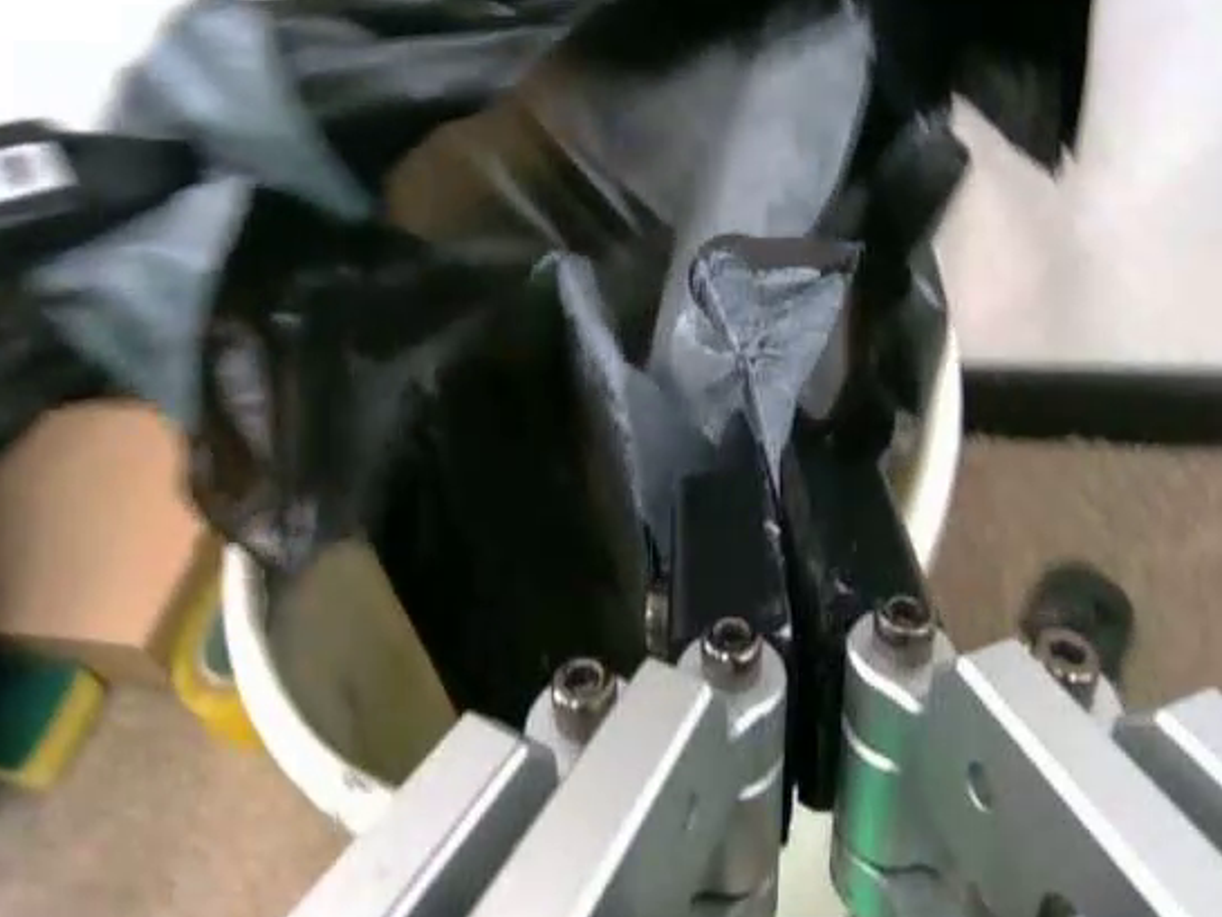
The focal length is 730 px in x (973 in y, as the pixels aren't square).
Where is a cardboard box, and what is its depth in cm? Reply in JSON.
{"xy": [90, 525], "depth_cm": 60.1}
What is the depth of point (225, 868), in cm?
48.5
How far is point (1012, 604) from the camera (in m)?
0.486
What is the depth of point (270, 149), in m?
0.181
